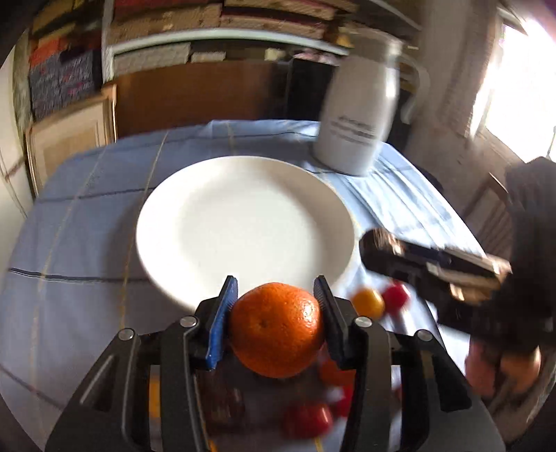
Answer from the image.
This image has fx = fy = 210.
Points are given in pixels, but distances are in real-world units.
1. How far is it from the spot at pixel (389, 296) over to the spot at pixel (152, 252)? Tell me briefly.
It's about 25.1 cm.
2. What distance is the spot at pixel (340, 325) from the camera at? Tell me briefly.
7.7 cm, roughly.
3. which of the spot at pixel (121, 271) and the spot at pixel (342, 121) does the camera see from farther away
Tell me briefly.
The spot at pixel (342, 121) lies farther out.
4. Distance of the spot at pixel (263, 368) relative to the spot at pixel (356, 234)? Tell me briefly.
Around 19.4 cm, point to point.
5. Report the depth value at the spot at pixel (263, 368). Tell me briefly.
Roughly 7.6 cm from the viewpoint.
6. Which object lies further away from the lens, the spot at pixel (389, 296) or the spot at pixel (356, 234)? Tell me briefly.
The spot at pixel (356, 234) is deeper.
